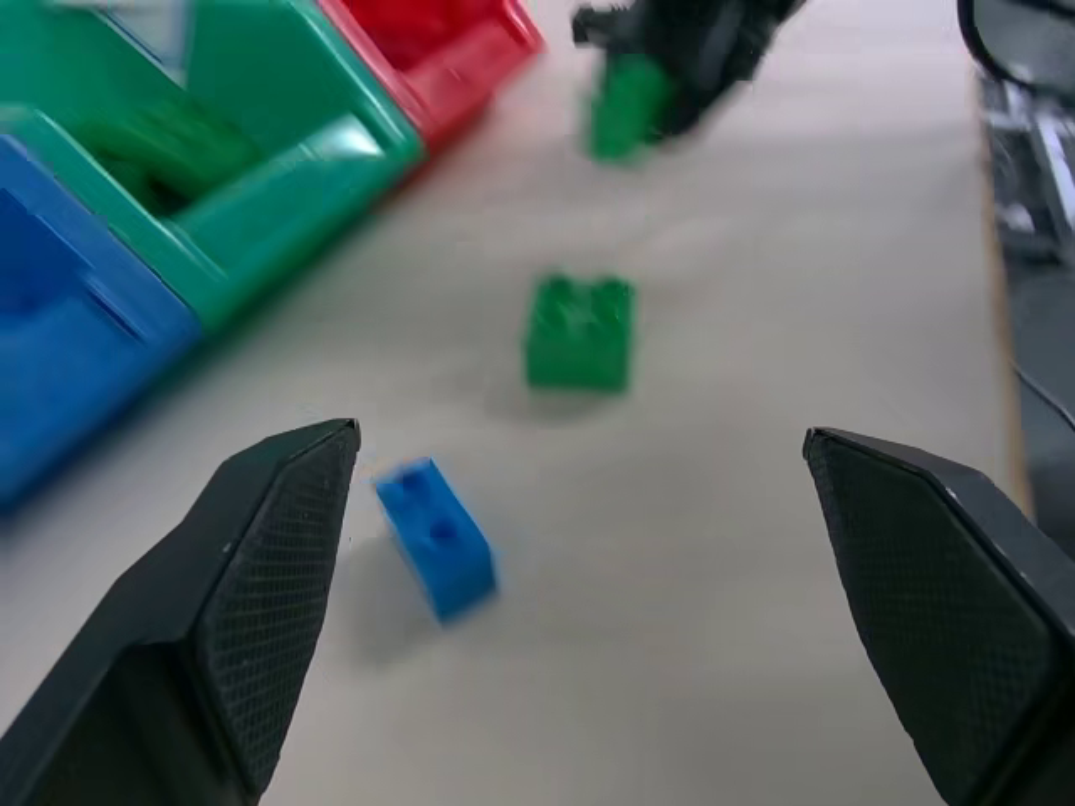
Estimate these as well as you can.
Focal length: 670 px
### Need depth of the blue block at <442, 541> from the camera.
14.7cm

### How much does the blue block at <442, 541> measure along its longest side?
3.6cm

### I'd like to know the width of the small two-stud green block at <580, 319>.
3.0cm

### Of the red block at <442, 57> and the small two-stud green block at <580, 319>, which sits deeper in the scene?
The red block

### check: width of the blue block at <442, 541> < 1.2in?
Yes

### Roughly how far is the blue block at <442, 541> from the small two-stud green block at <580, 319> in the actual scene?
8.5cm

